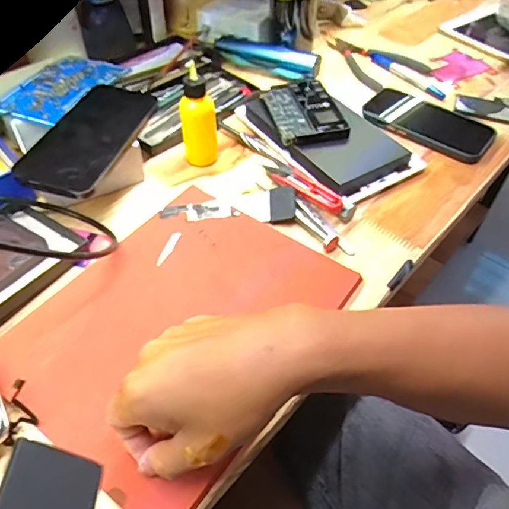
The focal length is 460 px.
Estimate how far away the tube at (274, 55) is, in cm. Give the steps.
Edges: (214, 44), (318, 70)
Real size across the view ≈ 14.6 cm
Apparent size = √((318 - 214)² + (70 - 44)²) = 107 px
Distance from the camera = focal length · real size / apparent size = 460 · 14.6 / 107 = 62.8 cm
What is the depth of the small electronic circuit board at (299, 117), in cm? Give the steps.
Edges: (260, 97), (348, 135)
Real size across the view ≈ 10.8 cm
Apparent size = √((348 - 260)² + (135 - 97)²) = 96 px
Distance from the camera = focal length · real size / apparent size = 460 · 10.8 / 96 = 51.8 cm
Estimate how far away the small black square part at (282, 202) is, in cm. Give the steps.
Edges: (282, 186), (282, 222)
Real size across the view ≈ 3.5 cm
Apparent size = 222 - 186 = 36 px
Distance from the camera = focal length · real size / apparent size = 460 · 3.5 / 36 = 44.7 cm
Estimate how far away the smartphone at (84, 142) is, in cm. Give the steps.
Edges: (45, 193), (146, 92)
Real size across the view ≈ 13.9 cm
Apparent size = √((146 - 45)² + (193 - 92)²) = 143 px
Distance from the camera = focal length · real size / apparent size = 460 · 13.9 / 143 = 44.7 cm
